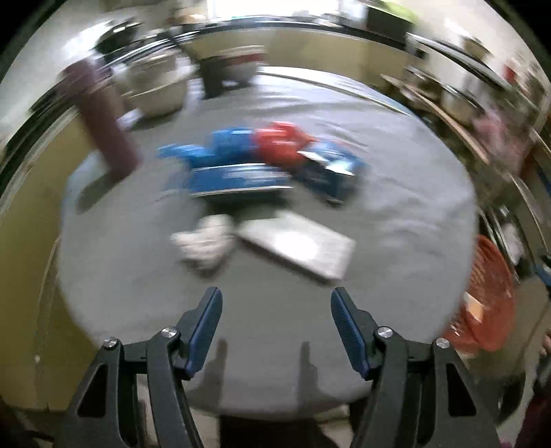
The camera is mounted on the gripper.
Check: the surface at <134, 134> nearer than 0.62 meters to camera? Yep.
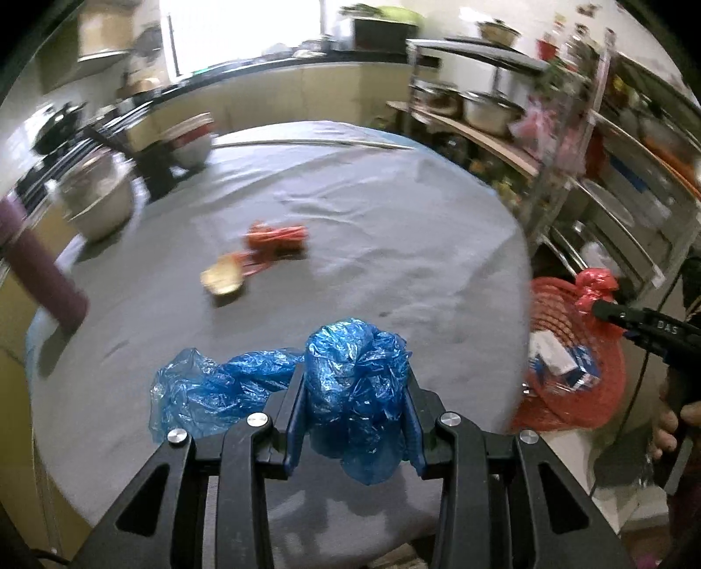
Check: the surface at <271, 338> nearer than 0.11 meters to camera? Nope.
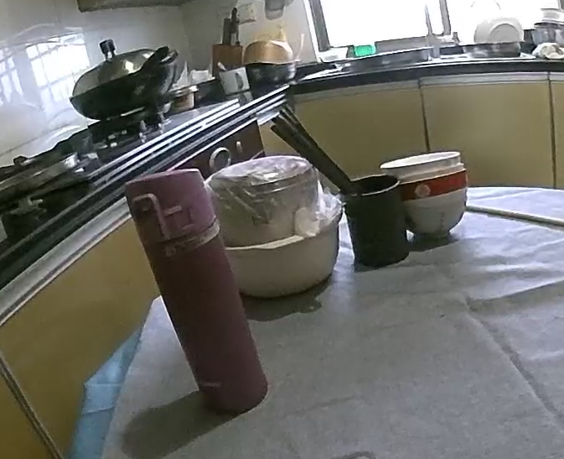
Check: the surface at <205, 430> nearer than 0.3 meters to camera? Nope.
